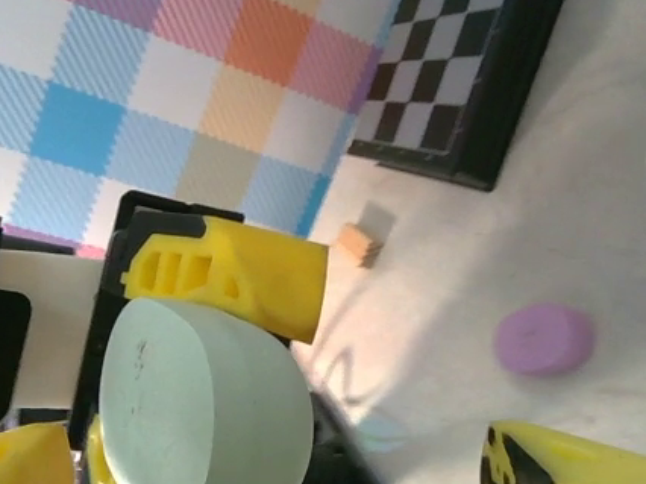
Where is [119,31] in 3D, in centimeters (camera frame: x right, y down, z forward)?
(-22.5, -23.3, 63.2)

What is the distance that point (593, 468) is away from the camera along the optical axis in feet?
0.252

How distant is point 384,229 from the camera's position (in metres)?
0.603

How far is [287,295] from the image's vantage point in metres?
0.133

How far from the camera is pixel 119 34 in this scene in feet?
2.079

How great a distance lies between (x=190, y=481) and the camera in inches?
3.88

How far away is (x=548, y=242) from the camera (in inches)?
16.86

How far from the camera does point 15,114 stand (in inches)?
24.48

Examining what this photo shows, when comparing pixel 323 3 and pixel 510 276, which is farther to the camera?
pixel 323 3

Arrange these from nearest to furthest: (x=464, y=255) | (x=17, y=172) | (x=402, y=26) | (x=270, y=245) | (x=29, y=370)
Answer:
(x=270, y=245) < (x=29, y=370) < (x=464, y=255) < (x=402, y=26) < (x=17, y=172)

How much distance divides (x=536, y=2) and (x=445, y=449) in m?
0.345

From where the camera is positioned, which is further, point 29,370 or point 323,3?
point 323,3

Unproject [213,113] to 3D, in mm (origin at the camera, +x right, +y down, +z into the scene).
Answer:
(-133, -155, 705)

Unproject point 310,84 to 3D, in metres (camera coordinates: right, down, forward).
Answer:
(-0.017, -0.196, 0.737)

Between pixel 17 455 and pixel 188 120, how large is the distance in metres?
0.657

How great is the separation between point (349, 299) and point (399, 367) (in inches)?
4.46

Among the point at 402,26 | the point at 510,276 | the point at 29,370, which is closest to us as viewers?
the point at 29,370

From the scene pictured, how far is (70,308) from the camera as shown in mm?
192

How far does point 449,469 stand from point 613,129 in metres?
0.263

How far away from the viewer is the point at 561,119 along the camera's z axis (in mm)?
445

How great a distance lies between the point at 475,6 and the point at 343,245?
260 mm

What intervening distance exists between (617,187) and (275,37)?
0.445 metres

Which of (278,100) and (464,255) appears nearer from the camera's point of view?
(464,255)
